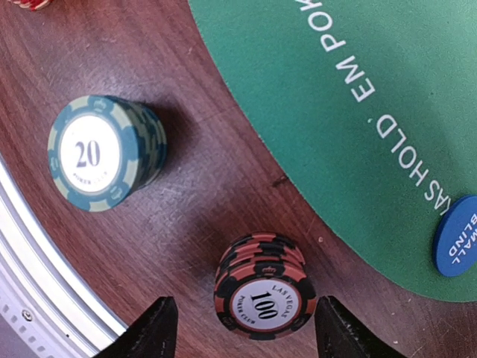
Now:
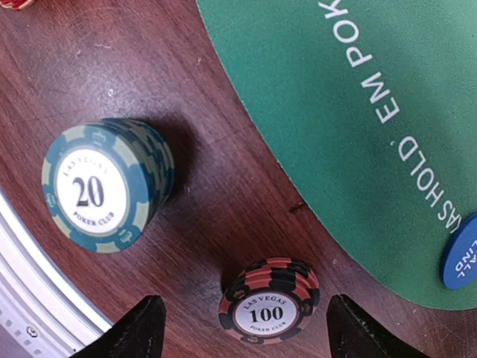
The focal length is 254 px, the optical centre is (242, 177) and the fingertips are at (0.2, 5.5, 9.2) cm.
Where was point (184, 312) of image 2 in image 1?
[176, 294]
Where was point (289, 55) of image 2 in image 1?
[268, 43]
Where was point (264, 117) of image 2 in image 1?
[247, 97]
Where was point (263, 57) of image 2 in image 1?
[245, 45]
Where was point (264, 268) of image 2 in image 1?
[251, 242]
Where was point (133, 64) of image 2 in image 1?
[134, 55]
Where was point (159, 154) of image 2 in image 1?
[151, 127]
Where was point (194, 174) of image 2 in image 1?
[183, 149]
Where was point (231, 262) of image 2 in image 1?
[218, 236]
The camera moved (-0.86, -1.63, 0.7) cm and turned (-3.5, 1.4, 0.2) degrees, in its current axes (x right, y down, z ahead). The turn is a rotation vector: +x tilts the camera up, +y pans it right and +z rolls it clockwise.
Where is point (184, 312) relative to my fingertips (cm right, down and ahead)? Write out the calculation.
Same point in image 1: (176, 294)
Lens distortion: too large to triangulate
Estimated depth ~ 11.0 cm
Right of the camera ~ -2.8 cm
Down from the camera ~ 6.6 cm
From the fingertips = (right, down, depth) - fingertips = (-2.8, 6.6, 11.0) - (0.2, 5.5, 9.2) = (-3.0, 1.1, 1.8) cm
Would the fingertips close on that exact spot? maybe
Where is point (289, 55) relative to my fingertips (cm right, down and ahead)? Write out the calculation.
Same point in image 1: (268, 43)
Lens distortion: too large to triangulate
Estimated depth ~ 8.2 cm
Right of the camera ~ 1.7 cm
Down from the camera ~ -4.3 cm
From the fingertips = (right, down, depth) - fingertips = (1.7, -4.3, 8.2) - (0.2, 5.5, 9.2) = (1.5, -9.8, -1.0) cm
Would the fingertips close on that exact spot? no
